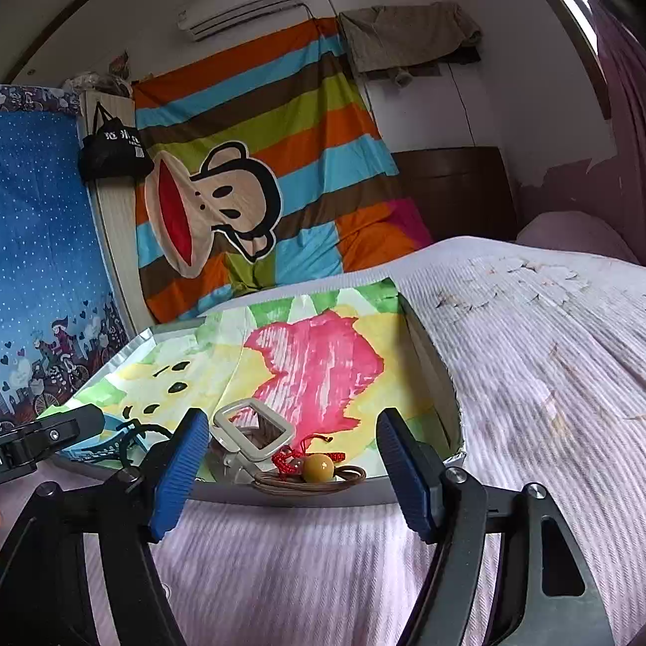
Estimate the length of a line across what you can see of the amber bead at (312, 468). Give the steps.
Physical size ≈ 1.7 cm
Edges: (301, 468), (334, 468)
Apparent size = 334 - 301 = 33 px
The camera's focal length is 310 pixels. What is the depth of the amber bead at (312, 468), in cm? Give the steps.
Depth = focal length * physical size / apparent size = 310 * 1.7 / 33 = 16.0 cm
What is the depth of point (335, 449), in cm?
19.1
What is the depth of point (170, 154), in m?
1.274
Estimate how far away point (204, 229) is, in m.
1.270
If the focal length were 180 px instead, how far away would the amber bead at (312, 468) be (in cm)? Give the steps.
Depth = focal length * physical size / apparent size = 180 * 1.7 / 33 = 9.3 cm
